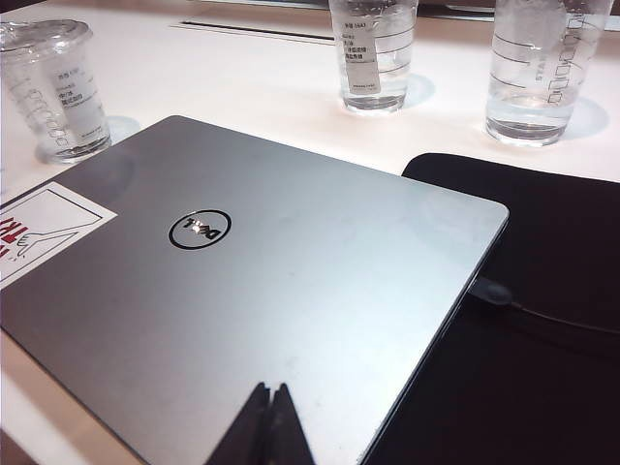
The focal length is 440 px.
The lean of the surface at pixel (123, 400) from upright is 89 degrees.
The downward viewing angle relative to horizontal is 39 degrees.
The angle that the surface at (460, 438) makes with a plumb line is 89 degrees.
